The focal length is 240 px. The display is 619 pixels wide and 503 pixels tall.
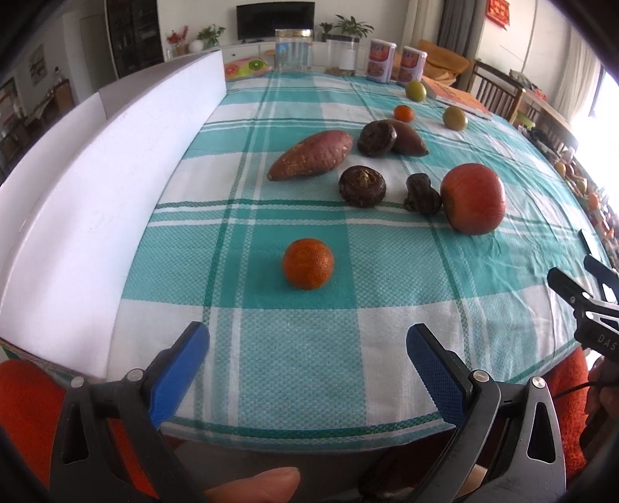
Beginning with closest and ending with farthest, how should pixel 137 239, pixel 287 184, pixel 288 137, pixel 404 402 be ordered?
pixel 404 402, pixel 137 239, pixel 287 184, pixel 288 137

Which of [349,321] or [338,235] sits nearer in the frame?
[349,321]

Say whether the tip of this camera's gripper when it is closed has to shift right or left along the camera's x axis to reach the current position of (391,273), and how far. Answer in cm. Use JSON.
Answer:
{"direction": "right", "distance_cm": 6.2}

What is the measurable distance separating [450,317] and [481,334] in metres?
0.033

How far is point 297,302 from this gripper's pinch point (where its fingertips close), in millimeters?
24

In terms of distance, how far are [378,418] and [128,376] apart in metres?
0.130

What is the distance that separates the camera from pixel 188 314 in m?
0.144

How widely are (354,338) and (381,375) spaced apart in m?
0.030

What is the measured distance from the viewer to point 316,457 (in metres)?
0.106

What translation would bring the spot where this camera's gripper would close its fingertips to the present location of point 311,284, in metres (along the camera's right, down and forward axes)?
(0.003, -0.017, 0.015)

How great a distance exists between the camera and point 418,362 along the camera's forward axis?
9.5 centimetres

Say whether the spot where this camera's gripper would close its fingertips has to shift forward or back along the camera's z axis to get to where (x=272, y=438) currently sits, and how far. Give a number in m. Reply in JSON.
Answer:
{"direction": "back", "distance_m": 0.023}

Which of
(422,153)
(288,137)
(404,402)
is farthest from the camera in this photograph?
(288,137)

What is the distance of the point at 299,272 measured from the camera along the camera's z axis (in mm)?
143

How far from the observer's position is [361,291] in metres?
0.158

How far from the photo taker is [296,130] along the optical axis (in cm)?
28.0

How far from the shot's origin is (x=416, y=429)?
0.355 ft

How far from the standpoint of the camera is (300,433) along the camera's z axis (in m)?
0.109

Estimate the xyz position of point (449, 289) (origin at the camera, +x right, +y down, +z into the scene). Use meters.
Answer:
(0.110, 0.025, 0.159)

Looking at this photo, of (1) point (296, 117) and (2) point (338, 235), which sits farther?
(1) point (296, 117)

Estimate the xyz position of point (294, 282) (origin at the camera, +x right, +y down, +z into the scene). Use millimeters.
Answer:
(-7, 16, 147)

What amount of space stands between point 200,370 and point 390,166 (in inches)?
10.38

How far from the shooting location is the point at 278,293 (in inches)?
6.18

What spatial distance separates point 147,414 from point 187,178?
0.757ft

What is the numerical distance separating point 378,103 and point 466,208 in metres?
0.324

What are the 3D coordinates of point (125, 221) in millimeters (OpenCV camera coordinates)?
(-145, -28, 150)

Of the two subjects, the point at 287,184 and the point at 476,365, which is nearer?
the point at 476,365
